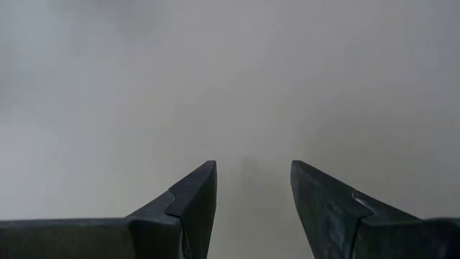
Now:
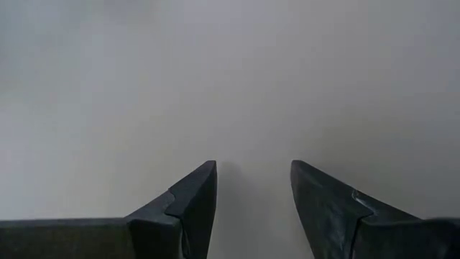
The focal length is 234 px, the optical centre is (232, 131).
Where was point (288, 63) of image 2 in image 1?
[277, 106]
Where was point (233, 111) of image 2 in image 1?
[231, 147]
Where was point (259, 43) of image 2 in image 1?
[253, 86]
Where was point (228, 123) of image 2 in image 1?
[227, 158]
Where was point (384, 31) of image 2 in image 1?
[357, 81]
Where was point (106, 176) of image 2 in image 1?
[124, 202]
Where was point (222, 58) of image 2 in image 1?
[221, 98]
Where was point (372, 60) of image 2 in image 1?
[346, 107]
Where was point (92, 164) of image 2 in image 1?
[110, 191]
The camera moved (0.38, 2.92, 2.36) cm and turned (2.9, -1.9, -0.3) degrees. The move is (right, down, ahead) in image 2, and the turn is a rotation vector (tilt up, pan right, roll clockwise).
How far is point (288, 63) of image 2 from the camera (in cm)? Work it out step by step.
In image 1: (277, 106)
Lens distortion: small
Corrected for the turn = (277, 106) rotated by (-2.9, 1.9, 0.3) degrees = (285, 118)
Parallax in y = 118 − 63 = 55 px
Pixels from centre = 118 − 131 = -13 px
Depth = (focal length × move down − pixels from centre × move ahead) / parallax = (234 × 2.92 − (-13) × 2.36) / 55 = (683.28 − (-30.68)) / 55 = 713.96 / 55 = 13.0 cm
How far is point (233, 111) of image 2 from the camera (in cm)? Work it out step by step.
In image 1: (231, 147)
Lens distortion: small
Corrected for the turn = (231, 147) rotated by (-2.9, 1.9, 0.3) degrees = (239, 159)
Parallax in y = 159 − 111 = 48 px
Pixels from centre = 159 − 131 = 28 px
Depth = (focal length × move down − pixels from centre × move ahead) / parallax = (234 × 2.92 − 28 × 2.36) / 48 = (683.28 − 66.08) / 48 = 617.2 / 48 = 12.9 cm
